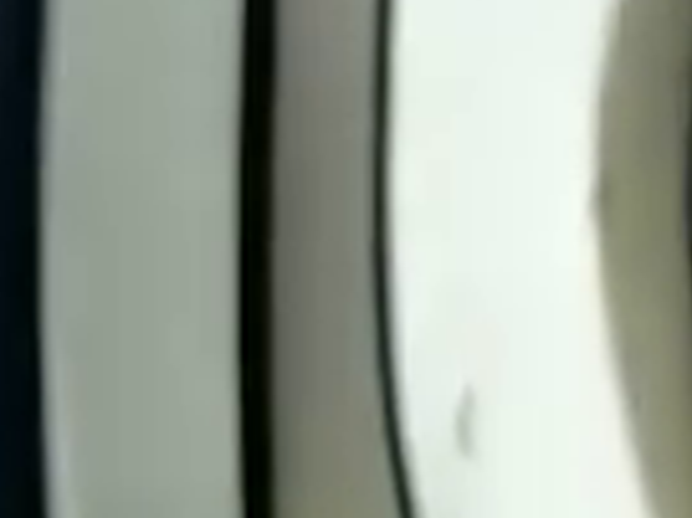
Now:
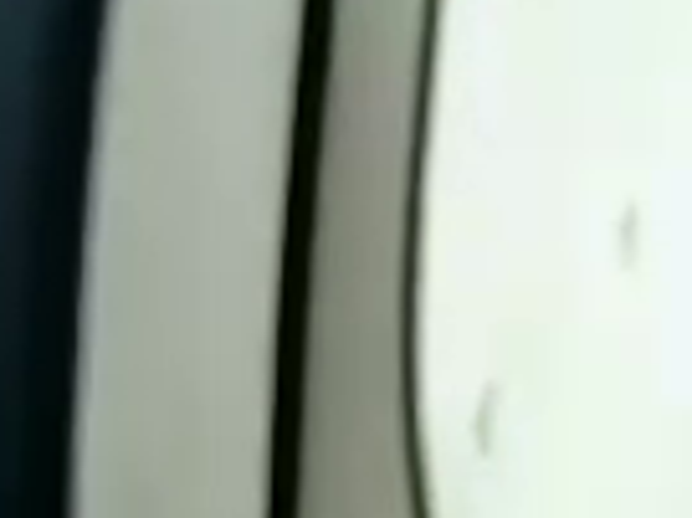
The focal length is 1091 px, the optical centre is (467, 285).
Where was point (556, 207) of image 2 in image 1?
[526, 196]
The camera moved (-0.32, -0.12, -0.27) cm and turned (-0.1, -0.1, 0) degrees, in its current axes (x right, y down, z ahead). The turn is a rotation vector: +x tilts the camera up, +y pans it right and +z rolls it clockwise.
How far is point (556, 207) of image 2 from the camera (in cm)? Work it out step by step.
Match in image 1: (526, 196)
Lens distortion: small
With the camera's turn undone = (526, 196) rotated by (0.1, 0.1, 0) degrees = (528, 194)
Shift in x = 528 - 556 = -28 px
Pixels from centre = 528 - 467 = 61 px
Depth = (focal length * move right - pixels from centre * move ahead) / shift = (1091 * (-0.32) - 61 * (-0.27)) / (-28) = (-349.12 - (-16.47)) / (-28) = -332.65 / (-28) = 11.9 cm
